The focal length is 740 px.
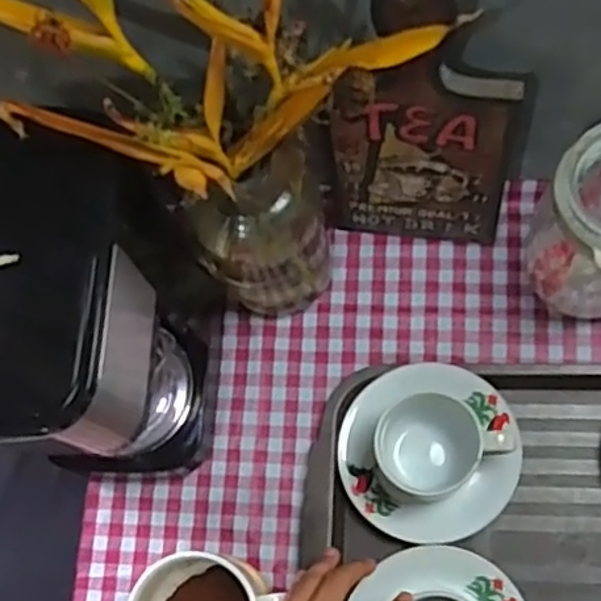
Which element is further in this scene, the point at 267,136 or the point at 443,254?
the point at 443,254

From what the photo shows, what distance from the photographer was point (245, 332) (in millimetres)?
673

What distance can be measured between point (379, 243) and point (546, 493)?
0.871ft

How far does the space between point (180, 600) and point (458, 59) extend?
0.452 meters

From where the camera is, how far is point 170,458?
24.24 inches

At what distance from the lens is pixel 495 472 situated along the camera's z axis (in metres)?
0.576

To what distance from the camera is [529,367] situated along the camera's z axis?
24.32 inches

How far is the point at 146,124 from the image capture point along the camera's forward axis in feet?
1.436

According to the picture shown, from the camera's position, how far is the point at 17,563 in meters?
0.631

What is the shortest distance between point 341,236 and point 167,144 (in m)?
0.272

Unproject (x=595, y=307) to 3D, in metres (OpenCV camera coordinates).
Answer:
(0.248, 0.006, 0.609)

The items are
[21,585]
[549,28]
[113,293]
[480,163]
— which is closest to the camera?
[113,293]

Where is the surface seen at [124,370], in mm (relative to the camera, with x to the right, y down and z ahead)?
(-105, 43, 452)

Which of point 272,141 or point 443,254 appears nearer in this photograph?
point 272,141

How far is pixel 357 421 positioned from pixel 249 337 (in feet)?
0.423

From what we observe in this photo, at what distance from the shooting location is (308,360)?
2.150ft

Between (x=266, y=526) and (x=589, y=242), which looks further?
(x=266, y=526)

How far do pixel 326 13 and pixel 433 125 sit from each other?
0.334ft

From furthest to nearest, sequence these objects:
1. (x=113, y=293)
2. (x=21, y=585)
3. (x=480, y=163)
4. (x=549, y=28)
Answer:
(x=21, y=585)
(x=480, y=163)
(x=549, y=28)
(x=113, y=293)

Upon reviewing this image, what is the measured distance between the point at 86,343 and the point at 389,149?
27.4 cm

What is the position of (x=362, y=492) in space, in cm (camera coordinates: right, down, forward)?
(5.1, 15.7, 58.8)

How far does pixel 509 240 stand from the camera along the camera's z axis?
2.179 ft

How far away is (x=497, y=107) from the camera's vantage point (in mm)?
508
